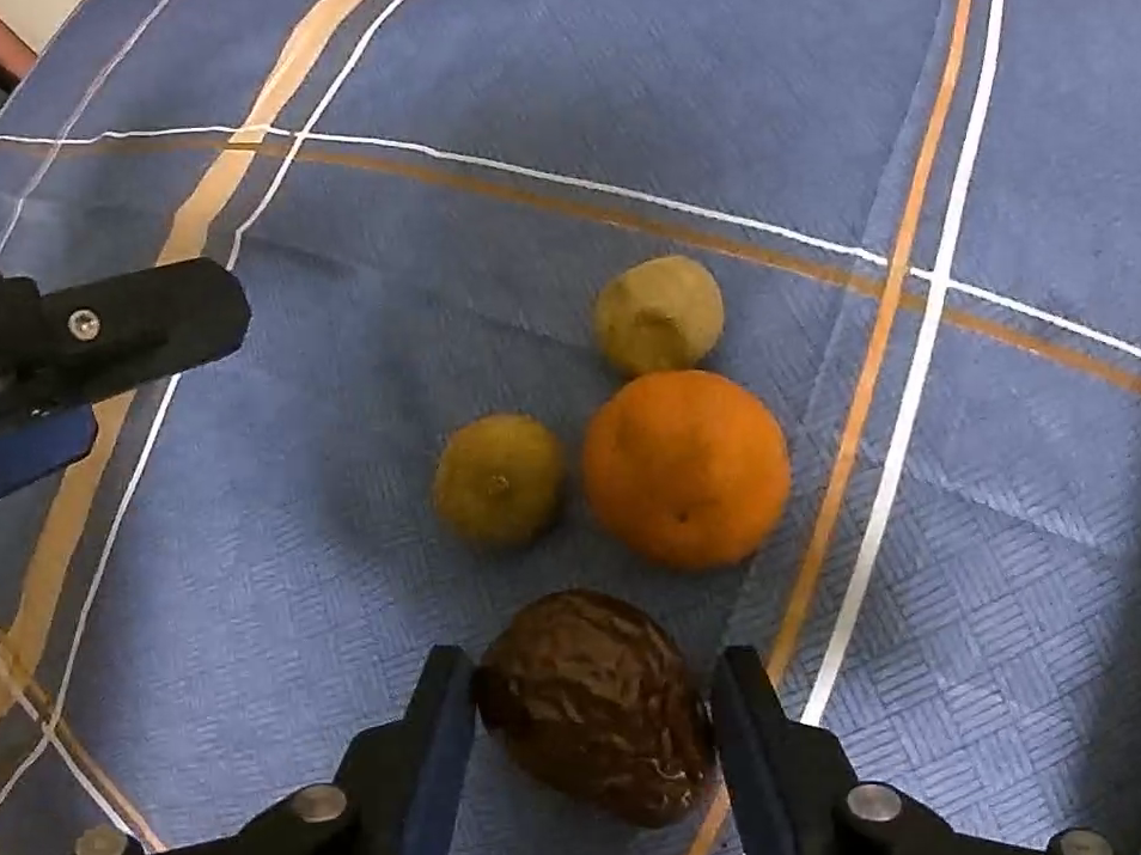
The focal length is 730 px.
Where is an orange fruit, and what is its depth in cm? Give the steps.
Location: (685, 462)
Edges: (604, 405), (771, 530)
Span in the image = √((771 - 604)² + (530 - 405)²) = 209 px
Real span ≈ 3.5 cm
Distance = focal length · real span / span in the image = 730 · 3.5 / 209 = 12.2 cm
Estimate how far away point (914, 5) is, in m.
0.160
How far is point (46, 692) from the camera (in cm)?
19.0
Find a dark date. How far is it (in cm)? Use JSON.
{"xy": [586, 689], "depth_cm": 11.1}
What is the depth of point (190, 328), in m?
0.110
